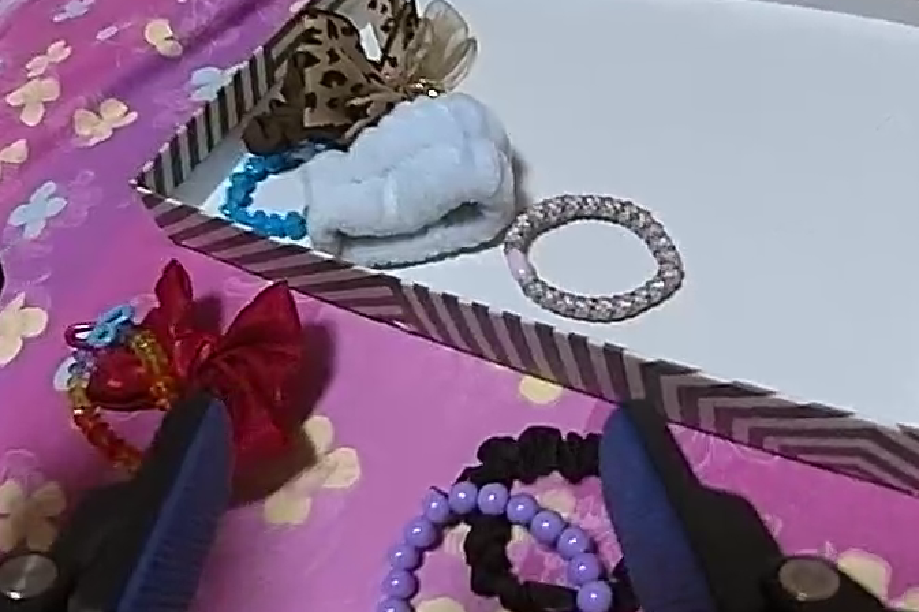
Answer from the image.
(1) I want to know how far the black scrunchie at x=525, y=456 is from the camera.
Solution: 23.7cm.
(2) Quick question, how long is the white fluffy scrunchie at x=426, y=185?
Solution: 8.1cm.
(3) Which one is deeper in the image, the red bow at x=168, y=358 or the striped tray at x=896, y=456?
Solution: The red bow.
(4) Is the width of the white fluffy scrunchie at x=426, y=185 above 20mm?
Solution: Yes.
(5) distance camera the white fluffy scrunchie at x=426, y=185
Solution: 30.1cm.
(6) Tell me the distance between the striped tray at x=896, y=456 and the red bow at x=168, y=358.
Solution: 24.9cm.
